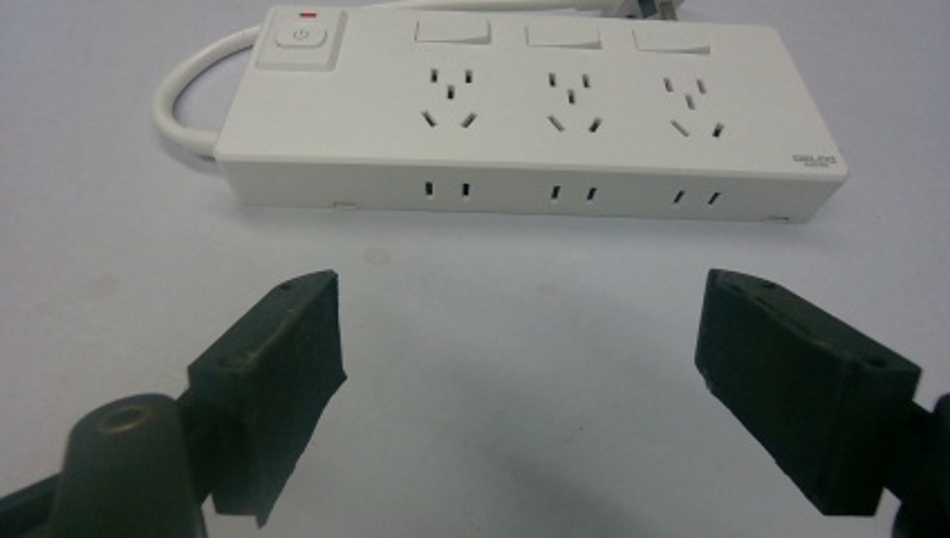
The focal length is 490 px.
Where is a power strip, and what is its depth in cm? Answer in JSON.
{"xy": [438, 110], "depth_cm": 16.8}
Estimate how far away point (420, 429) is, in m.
0.14
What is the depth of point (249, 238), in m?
0.17
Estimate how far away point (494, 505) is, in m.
0.13
